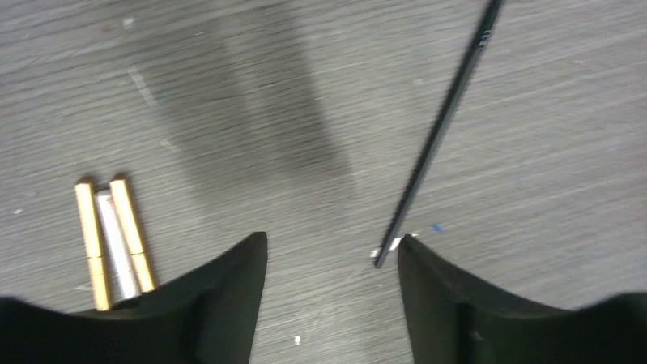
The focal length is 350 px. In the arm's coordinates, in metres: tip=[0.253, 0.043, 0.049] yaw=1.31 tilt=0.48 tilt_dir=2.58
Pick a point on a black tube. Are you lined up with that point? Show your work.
Black tube: at (483, 32)
Spot straight below the gripper: (319, 203)
Gap right in the picture ≈ 0.077 m
Gap up in the picture ≈ 0.083 m
Picture right, in the arm's axes = (cos(yaw), sin(yaw)) = (cos(1.31), sin(1.31)) = (0.258, 0.966)
Picture up, in the arm's axes = (-sin(yaw), cos(yaw)) = (-0.966, 0.258)
Move = gap right × picture right + gap up × picture up = 0.077 × (0.258, 0.966) + 0.083 × (-0.966, 0.258) = (-0.060, 0.096) m
Goal = tip + move = (0.253, 0.043) + (-0.060, 0.096) = (0.193, 0.139) m
Length of the move = √((-0.060)² + 0.096²) = 0.113 m
Lined up (within 0.02 m)? 0.113 ≥ 0.02, so no
